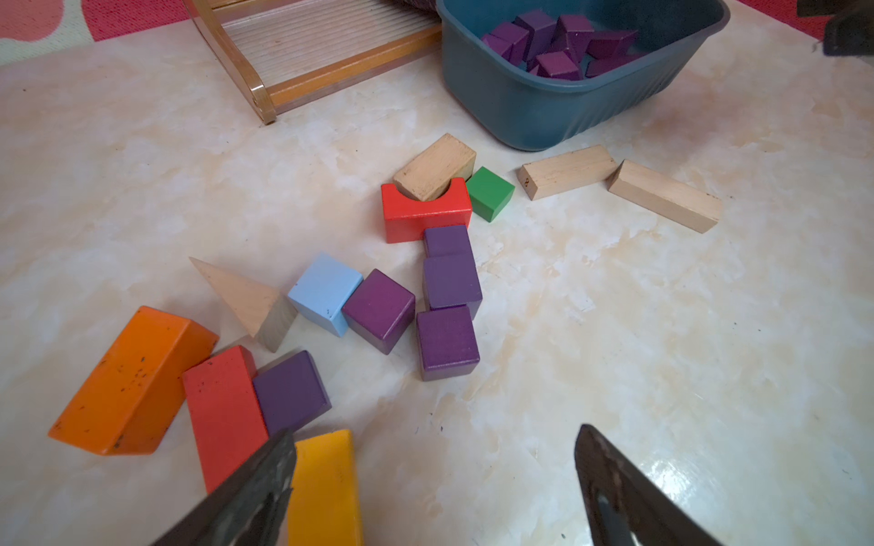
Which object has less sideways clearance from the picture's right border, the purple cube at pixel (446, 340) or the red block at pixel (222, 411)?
the purple cube

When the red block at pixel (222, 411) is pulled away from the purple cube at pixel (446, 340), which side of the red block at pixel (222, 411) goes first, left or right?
left

